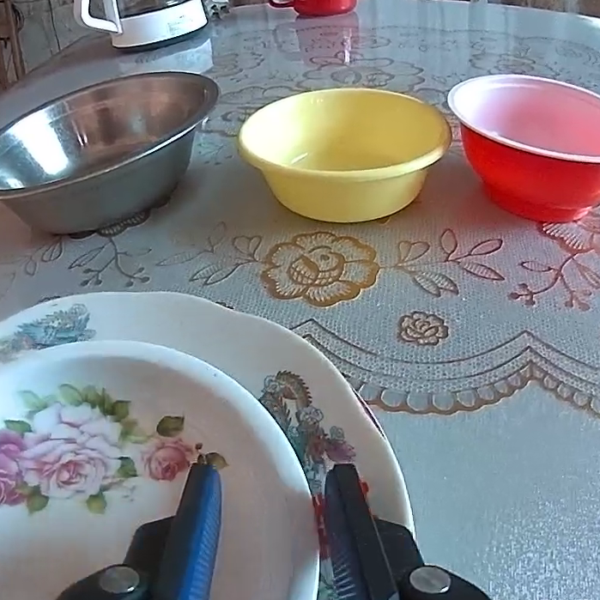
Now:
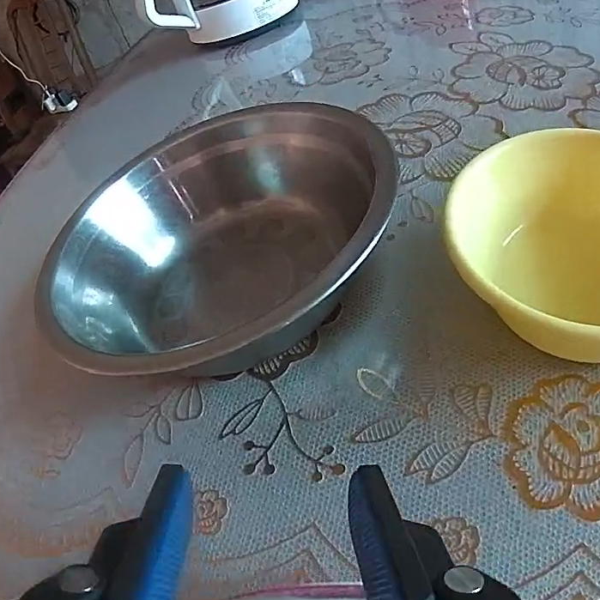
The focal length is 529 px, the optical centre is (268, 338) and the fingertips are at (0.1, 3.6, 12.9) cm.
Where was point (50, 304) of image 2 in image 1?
out of view
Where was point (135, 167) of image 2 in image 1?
[49, 106]
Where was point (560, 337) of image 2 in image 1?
[304, 182]
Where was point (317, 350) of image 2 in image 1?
[147, 221]
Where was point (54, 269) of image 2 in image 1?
out of view
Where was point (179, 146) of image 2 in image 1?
[82, 96]
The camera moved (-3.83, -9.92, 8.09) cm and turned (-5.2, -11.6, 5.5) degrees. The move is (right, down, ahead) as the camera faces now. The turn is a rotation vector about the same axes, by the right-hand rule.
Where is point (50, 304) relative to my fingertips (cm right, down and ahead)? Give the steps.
Same point in image 1: out of view, so can't triangulate
Depth ≈ 22.7 cm
Right of the camera ≈ -10.0 cm
Down from the camera ≈ -1.6 cm
From the fingertips = (right, down, depth) - fingertips = (-10.0, -1.6, 22.7) - (0.1, 3.6, 12.9) = (-10.1, -5.2, 9.8) cm
Would the fingertips close on that exact spot? no
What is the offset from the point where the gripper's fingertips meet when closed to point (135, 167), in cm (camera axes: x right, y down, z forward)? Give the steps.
Same point in image 1: (49, 106)
Lens distortion: too large to triangulate
Depth ≈ 27.7 cm
Right of the camera ≈ -7.4 cm
Down from the camera ≈ -9.5 cm
From the fingertips = (right, down, depth) - fingertips = (-7.4, -9.5, 27.7) - (0.1, 3.6, 12.9) = (-7.5, -13.1, 14.8) cm
Would the fingertips close on that exact spot? no
